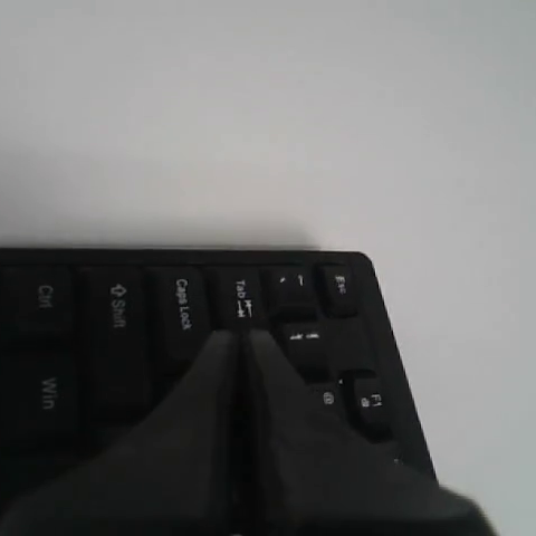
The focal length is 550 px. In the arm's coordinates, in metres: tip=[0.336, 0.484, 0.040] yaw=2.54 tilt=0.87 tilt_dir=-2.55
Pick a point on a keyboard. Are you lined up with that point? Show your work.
Keyboard: pixel (50, 348)
Spot straight below the gripper: (166, 425)
Offset right in the image ~ -0.038 m
Offset up in the image ~ 0.014 m
Image right, in the arm's axes = (cos(yaw), sin(yaw)) = (cos(2.54), sin(2.54)) = (-0.824, 0.566)
Image up, in the arm's axes = (-sin(yaw), cos(yaw)) = (-0.566, -0.824)
Move = offset right * image right + offset up * image up = -0.038 * (-0.824, 0.566) + 0.014 * (-0.566, -0.824) = (0.023, -0.033) m
Goal = tip + move = (0.336, 0.484) + (0.023, -0.033) = (0.359, 0.451) m
Distance to move = sqrt(0.023**2 + (-0.033)**2) = 0.040 m
Lined up (within 0.02 m)? 0.040 >= 0.02, so no
